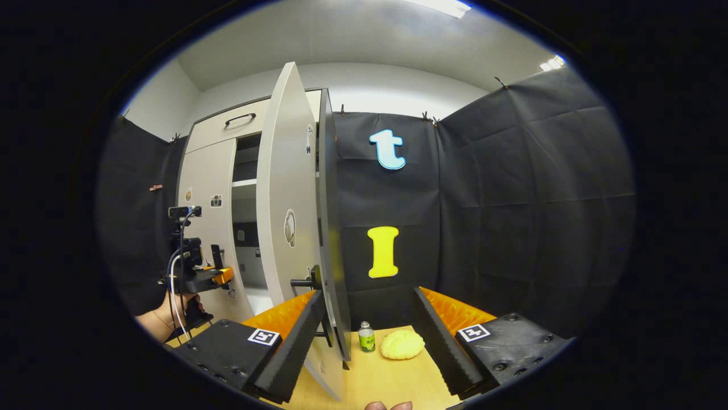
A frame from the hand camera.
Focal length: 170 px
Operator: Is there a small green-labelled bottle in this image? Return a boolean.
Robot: true
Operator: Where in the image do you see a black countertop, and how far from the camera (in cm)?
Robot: I can't tell, because I don't see any black countertop.
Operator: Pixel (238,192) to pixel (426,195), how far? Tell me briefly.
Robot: Somewhere around 78.3 centimetres.
